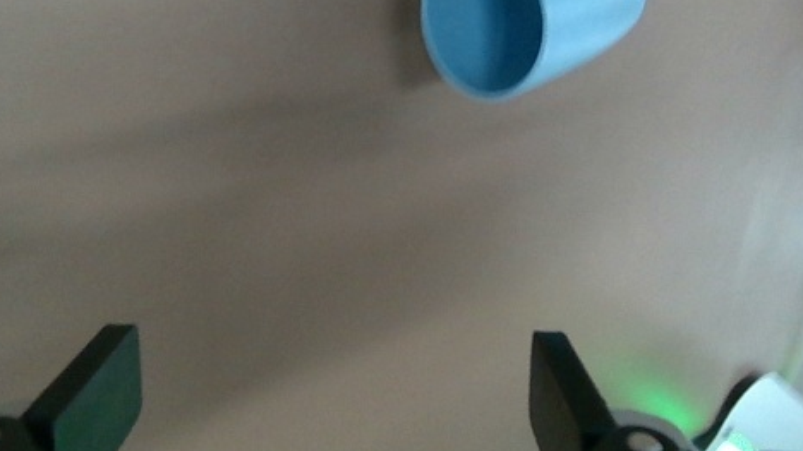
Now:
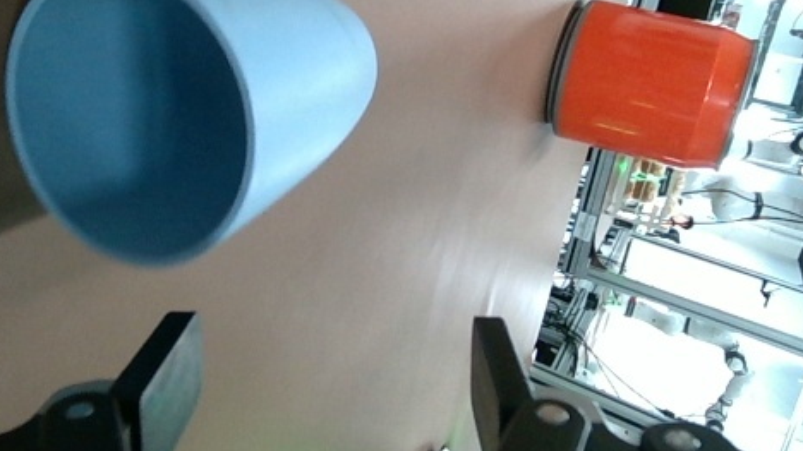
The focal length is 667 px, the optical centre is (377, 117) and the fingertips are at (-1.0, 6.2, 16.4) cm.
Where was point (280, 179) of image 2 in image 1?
[565, 55]
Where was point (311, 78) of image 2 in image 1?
out of view
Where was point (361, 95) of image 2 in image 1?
[631, 8]
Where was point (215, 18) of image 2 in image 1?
out of view
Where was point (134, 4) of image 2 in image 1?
out of view
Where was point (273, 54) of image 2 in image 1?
out of view
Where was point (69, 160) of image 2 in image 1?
[452, 45]
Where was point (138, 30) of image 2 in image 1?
out of view
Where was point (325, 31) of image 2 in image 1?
out of view
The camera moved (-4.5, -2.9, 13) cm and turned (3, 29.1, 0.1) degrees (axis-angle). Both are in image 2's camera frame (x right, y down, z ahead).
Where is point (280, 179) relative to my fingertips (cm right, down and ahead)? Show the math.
In image 1: (565, 55)
Lens distortion: small
Without the rotation = (565, 55) rotated by (-3, -29.1, -0.1) degrees = (218, 91)
Shift in y = 91 - 179 = -88 px
Pixels from centre = 91 - 117 = -26 px
Depth = (focal length · move down - pixels from centre · move ahead) / shift = (667 · (-2.9) - (-26) · 13) / (-88) = (-1934.3 - (-338)) / (-88) = -1596.3 / (-88) = 18.1 cm
Right of the camera = (x - centre x) · depth / focal length = (280 - 377) · 18.1 / 667 = -2.6 cm
Down from the camera = (y - centre y) · depth / focal length = (179 - 117) · 18.1 / 667 = 1.7 cm
From the fingertips = (right, down, depth) - fingertips = (-2.6, 1.7, 18.1) - (-1.0, 6.2, 16.4) = (-1.6, -4.5, 1.7) cm
Between the fingers? no
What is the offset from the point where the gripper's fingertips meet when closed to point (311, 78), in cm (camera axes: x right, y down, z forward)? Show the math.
In image 1: out of view, so can't triangulate
Estimated depth ≈ 18.3 cm
Right of the camera = (x - centre x) · depth / focal length = (311 - 377) · 18.3 / 667 = -1.8 cm
Down from the camera = (y - centre y) · depth / focal length = (78 - 117) · 18.3 / 667 = -1.1 cm
From the fingertips = (right, down, depth) - fingertips = (-1.8, -1.1, 18.3) - (-1.0, 6.2, 16.4) = (-0.8, -7.3, 1.9) cm
Between the fingers? no
